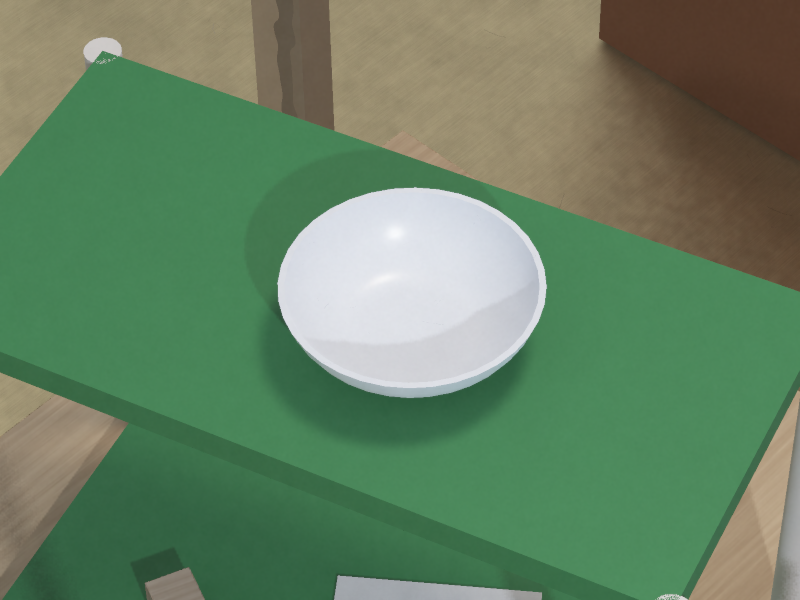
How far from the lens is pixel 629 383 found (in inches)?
49.53

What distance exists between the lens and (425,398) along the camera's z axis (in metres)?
1.254

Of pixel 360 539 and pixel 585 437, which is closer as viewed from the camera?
pixel 585 437

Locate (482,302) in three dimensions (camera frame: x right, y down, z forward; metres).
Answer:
(0.037, 0.001, 1.283)

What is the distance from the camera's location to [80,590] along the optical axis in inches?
59.81

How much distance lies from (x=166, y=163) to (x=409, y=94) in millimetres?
1529

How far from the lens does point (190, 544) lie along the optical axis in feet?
5.048

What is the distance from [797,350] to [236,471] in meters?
0.411

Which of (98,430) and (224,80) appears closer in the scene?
(98,430)

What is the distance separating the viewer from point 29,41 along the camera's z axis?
2929 millimetres

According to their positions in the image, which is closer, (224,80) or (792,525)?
(792,525)

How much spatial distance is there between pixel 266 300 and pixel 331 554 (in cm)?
27.7

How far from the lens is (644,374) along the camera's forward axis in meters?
1.261

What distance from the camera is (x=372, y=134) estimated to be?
283.2 cm

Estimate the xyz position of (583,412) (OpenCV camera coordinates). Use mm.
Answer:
(81, 49, 1247)

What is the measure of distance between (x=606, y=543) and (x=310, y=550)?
363mm

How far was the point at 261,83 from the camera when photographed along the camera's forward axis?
2475mm
